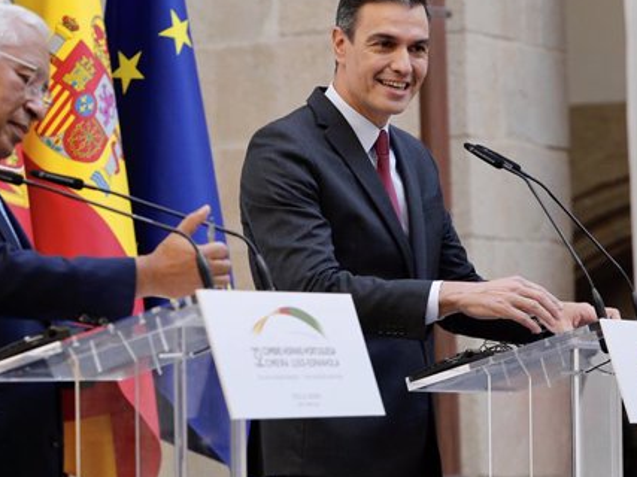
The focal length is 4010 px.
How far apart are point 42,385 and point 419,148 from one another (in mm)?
1661

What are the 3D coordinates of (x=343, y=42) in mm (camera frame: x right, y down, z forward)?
(50, -383, 7824)

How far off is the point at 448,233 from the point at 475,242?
4354 millimetres

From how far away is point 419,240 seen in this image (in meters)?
7.62

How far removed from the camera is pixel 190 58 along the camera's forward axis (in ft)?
36.1

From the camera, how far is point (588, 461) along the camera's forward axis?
7143mm

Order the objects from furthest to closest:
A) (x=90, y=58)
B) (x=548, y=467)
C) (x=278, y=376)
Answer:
(x=90, y=58) → (x=548, y=467) → (x=278, y=376)

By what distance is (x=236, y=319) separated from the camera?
18.9ft

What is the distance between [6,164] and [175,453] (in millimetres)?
3912

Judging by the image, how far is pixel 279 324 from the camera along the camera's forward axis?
19.3 ft

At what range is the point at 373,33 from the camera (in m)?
7.72

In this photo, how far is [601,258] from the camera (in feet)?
60.4

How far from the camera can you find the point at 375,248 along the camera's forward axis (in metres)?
7.51

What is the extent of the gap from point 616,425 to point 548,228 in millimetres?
5840

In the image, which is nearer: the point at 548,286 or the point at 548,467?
the point at 548,467

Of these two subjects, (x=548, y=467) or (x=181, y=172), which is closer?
(x=548, y=467)

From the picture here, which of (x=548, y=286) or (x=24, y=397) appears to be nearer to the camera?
(x=24, y=397)

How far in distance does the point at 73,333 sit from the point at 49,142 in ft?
14.2

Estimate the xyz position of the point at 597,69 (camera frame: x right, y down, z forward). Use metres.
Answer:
(1.18, -0.72, 17.03)

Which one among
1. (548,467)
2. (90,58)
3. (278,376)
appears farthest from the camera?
(90,58)

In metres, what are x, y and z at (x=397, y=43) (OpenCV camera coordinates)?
(0.15, -0.37, 7.71)

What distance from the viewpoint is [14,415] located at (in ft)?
21.2

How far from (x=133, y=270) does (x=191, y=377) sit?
0.30 m
